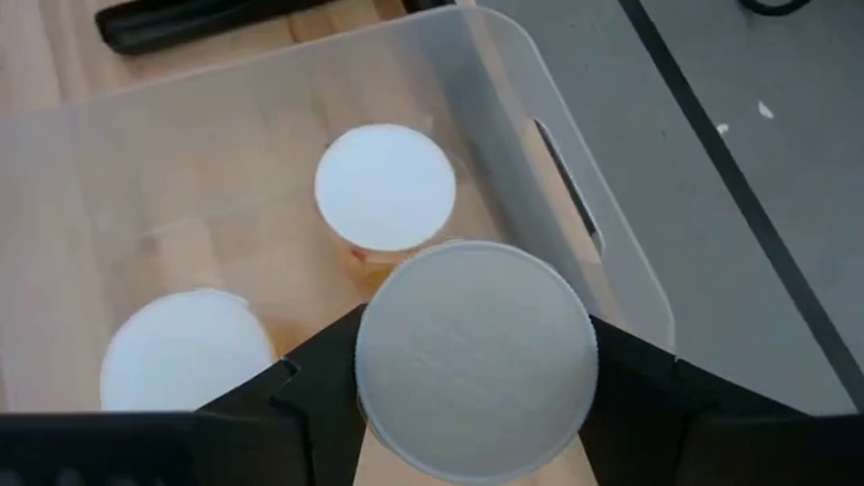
Question: In this image, is the white cap @ column 385, row 180 narrower than 20 mm? (Y/N)
Answer: N

